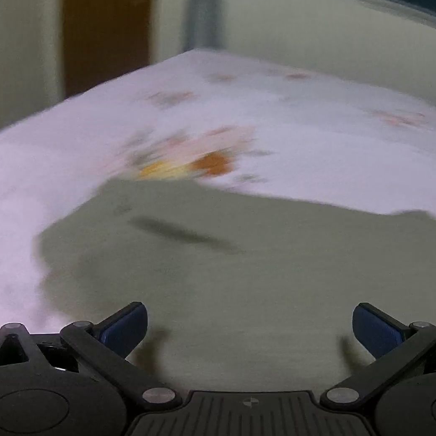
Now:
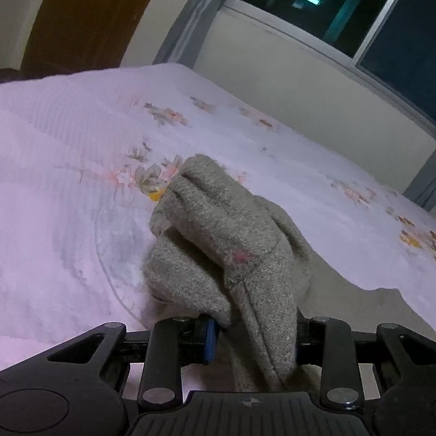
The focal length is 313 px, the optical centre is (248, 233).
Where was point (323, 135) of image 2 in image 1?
[372, 74]
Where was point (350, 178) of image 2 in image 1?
[396, 107]
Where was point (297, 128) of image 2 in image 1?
[343, 74]
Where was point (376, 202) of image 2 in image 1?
[425, 123]
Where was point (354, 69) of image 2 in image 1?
[379, 0]
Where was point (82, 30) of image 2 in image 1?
[106, 51]
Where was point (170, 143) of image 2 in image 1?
[173, 121]
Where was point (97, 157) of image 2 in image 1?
[95, 155]
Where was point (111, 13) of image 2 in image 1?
[126, 27]
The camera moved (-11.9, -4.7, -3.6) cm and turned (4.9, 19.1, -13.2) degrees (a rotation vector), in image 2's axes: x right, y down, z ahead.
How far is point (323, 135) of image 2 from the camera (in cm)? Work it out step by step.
In image 1: (372, 74)
Lens distortion: too large to triangulate
Depth by eye ≈ 172.7 cm
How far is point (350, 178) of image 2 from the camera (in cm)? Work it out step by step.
In image 1: (396, 107)
Lens distortion: too large to triangulate
Depth by eye ≈ 98.7 cm
